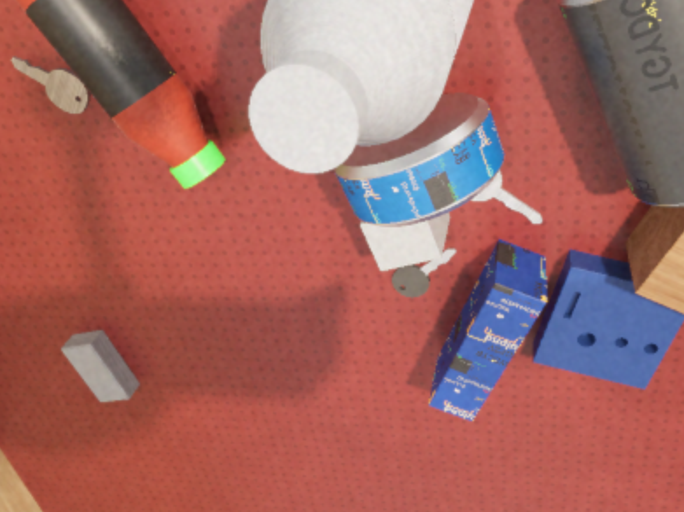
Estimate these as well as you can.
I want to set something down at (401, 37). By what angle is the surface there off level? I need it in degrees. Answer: 64 deg
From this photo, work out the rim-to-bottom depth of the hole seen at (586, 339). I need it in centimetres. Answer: 1.2cm
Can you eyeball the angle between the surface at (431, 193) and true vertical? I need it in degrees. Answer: 74 deg
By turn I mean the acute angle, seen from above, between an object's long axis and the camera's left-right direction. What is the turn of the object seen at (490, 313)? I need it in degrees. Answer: 74 deg
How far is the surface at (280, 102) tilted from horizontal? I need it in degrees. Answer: 0 deg
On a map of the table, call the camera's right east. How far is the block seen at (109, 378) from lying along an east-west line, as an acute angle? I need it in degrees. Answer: 69 deg
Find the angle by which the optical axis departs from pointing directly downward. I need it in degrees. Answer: 36 deg
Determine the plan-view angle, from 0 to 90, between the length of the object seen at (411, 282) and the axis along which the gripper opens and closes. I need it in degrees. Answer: 60 deg
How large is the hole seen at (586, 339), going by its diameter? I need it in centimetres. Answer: 1.2cm
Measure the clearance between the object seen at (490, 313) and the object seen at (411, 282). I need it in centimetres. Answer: 2.1cm
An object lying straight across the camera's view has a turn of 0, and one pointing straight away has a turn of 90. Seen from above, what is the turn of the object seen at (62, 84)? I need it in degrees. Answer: 28 deg
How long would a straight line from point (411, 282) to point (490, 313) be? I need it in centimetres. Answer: 7.3cm
